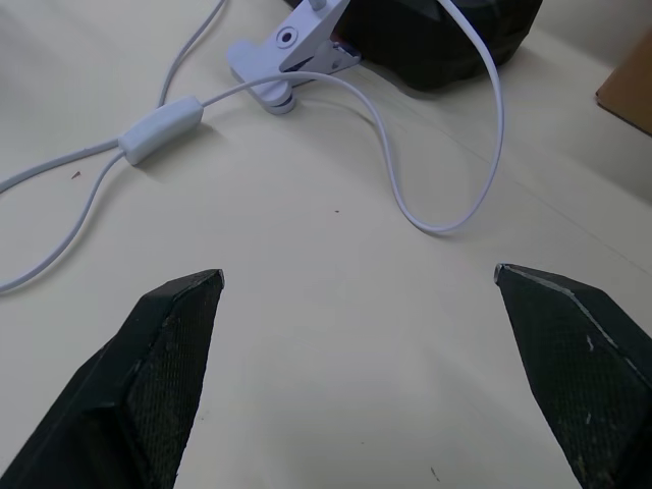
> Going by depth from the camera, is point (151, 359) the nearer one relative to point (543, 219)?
Yes
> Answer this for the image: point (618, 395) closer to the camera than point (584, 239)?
Yes
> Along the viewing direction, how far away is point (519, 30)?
11.7 in
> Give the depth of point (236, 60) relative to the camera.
12.0 in
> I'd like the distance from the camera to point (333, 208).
10.2 in
